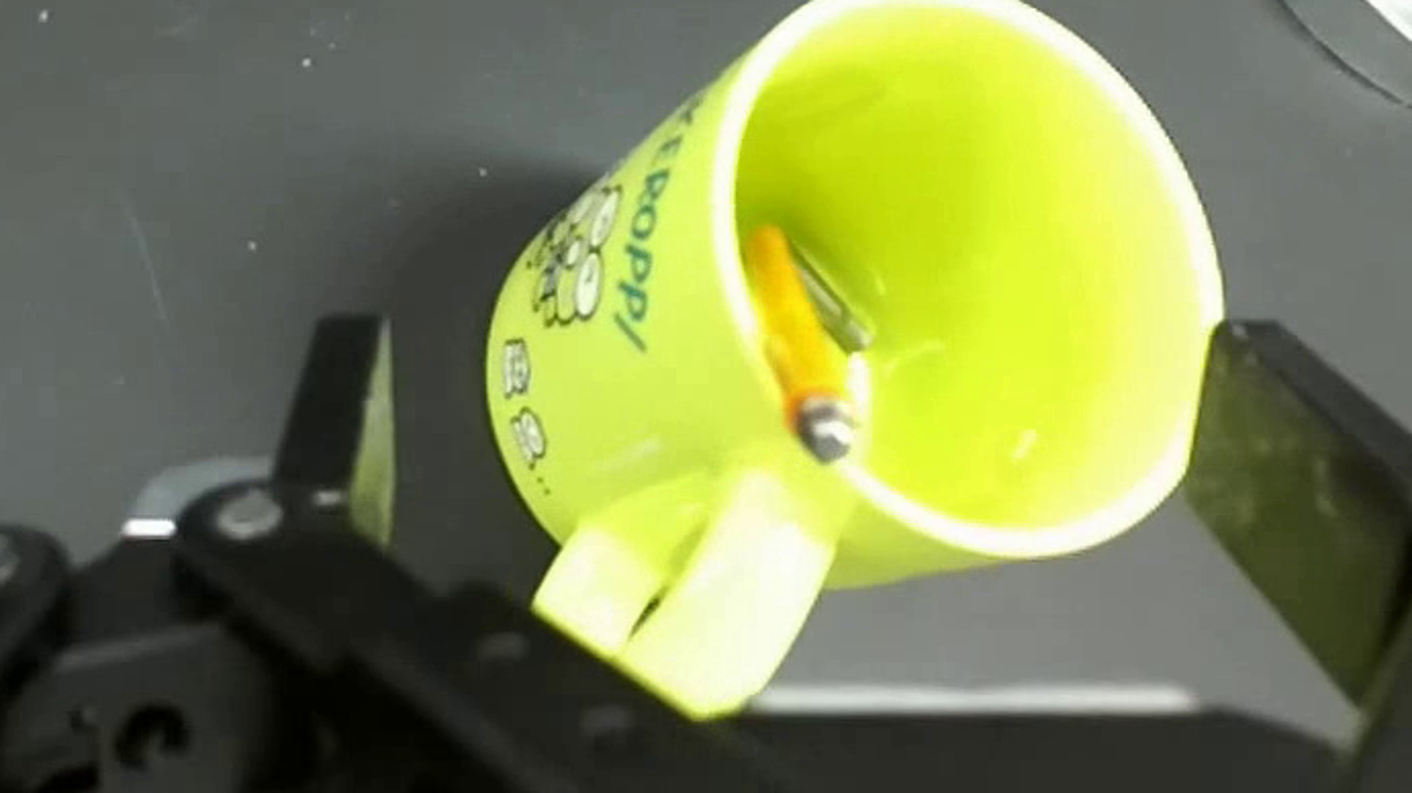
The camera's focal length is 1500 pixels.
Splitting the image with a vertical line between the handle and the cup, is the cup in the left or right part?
right
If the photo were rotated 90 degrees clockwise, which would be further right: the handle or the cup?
the cup
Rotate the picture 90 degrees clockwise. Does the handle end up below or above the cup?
above
